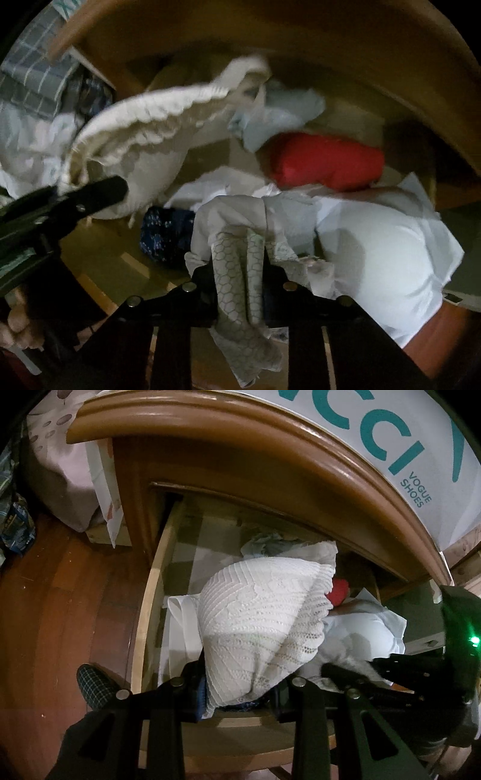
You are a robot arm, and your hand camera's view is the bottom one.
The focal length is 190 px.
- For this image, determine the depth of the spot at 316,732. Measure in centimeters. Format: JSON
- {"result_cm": 5.3}
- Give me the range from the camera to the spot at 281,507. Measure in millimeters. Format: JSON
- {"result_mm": 129}
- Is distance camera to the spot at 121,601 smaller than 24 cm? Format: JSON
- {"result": false}
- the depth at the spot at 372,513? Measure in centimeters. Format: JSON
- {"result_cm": 9.8}
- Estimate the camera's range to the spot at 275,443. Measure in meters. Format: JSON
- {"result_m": 0.070}
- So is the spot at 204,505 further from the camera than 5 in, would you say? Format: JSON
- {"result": true}
